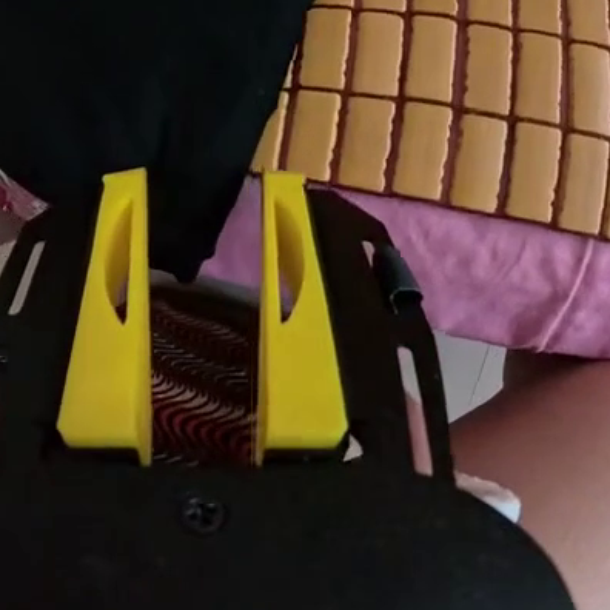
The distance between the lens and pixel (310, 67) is sixteen centimetres.
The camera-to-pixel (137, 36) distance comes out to fifteen centimetres.
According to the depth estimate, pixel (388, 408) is seven centimetres from the camera.
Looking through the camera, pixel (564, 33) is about fourteen centimetres away.
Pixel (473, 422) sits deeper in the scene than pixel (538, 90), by seven centimetres.
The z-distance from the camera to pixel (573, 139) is fifteen centimetres.
